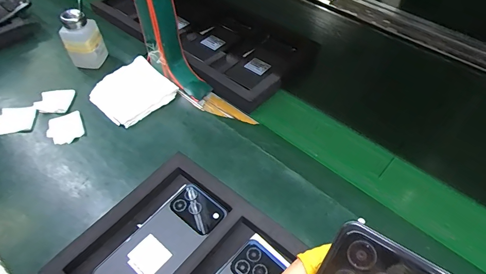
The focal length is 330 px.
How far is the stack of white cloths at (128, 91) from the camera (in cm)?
57.6
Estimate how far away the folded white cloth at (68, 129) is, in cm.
53.0
